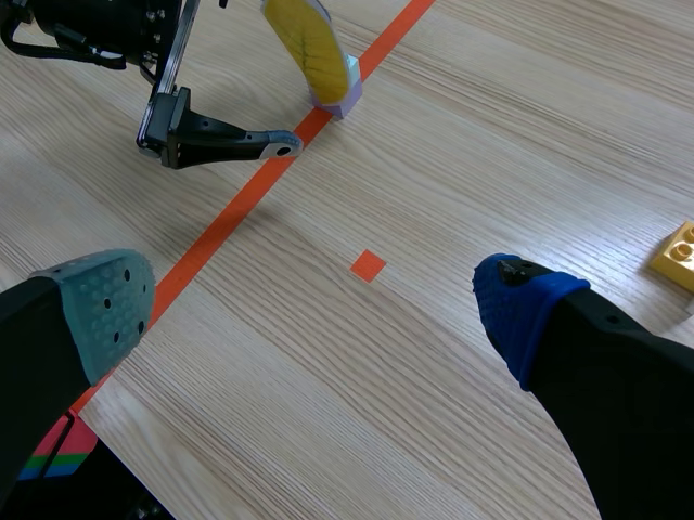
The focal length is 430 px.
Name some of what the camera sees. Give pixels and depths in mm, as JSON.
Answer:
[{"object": "leaf card", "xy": [308, 37], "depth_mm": 291}]

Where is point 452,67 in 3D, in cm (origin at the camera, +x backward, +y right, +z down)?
(-37.0, 8.7, -16.7)

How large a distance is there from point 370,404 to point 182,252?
0.19 metres

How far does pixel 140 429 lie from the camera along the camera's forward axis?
29.1cm

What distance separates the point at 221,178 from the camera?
358mm

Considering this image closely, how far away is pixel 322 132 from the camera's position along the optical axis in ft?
1.19

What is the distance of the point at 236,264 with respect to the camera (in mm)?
327

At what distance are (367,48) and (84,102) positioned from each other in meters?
0.28

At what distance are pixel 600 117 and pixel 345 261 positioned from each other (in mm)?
234

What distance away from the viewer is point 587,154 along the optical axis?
32.5 cm

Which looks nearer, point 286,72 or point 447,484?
point 447,484

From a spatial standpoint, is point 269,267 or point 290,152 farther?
point 269,267

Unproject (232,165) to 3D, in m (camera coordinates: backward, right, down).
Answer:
(-0.361, -0.103, -0.079)

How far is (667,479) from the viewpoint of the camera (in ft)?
0.20

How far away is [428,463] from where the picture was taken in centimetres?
26.3

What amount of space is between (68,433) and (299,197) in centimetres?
24.0

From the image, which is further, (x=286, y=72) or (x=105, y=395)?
(x=286, y=72)

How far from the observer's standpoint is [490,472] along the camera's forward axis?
10.10 inches
